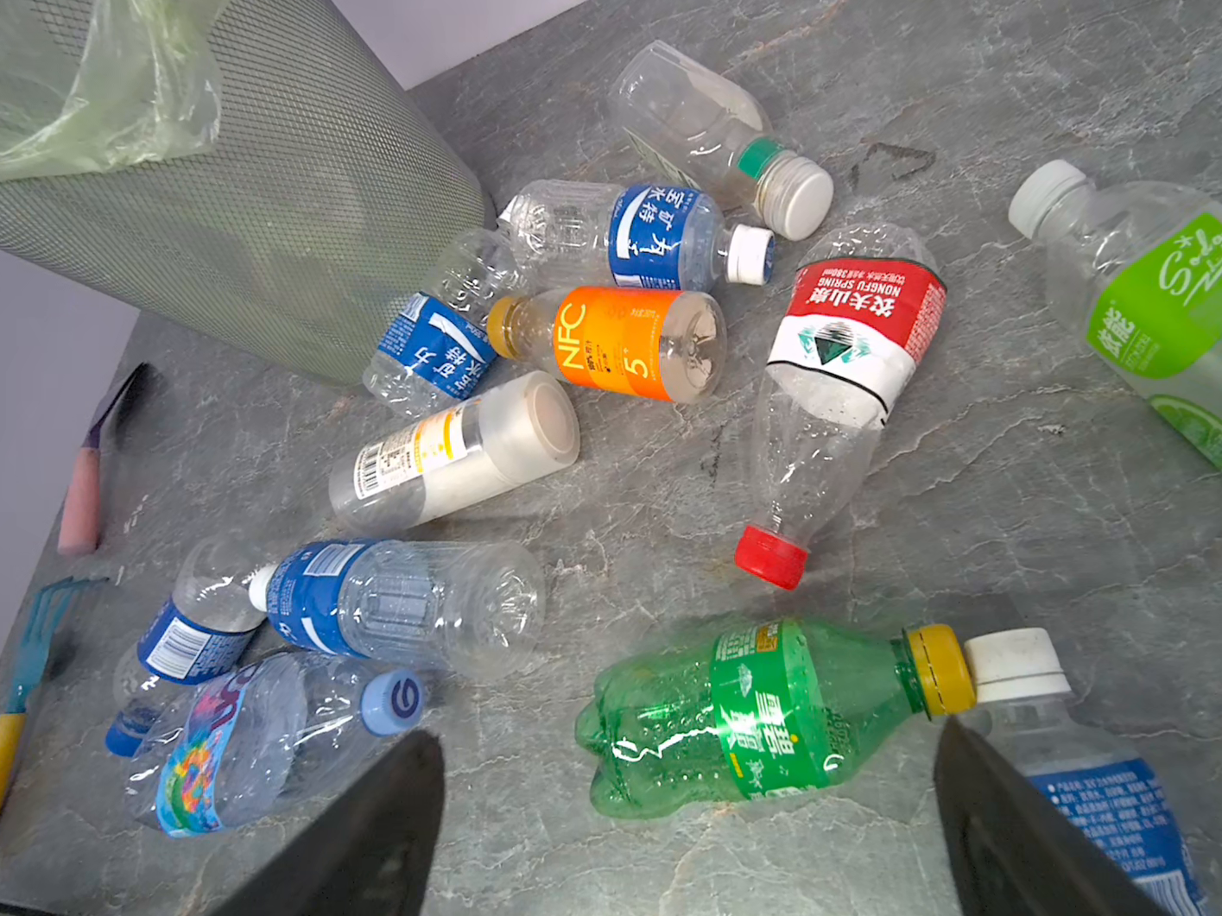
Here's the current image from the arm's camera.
(1) Judging by the image, which way, down or up, should the white-capped bottle at <693, 120> go to reach the green bottle at <757, 714>?
Solution: Down
(2) If the robot picked up the green bottle at <757, 714> and carried it to the white-capped bottle at <693, 120>, would that object end up farther from the camera or closer to it than where it started?
Solution: Farther
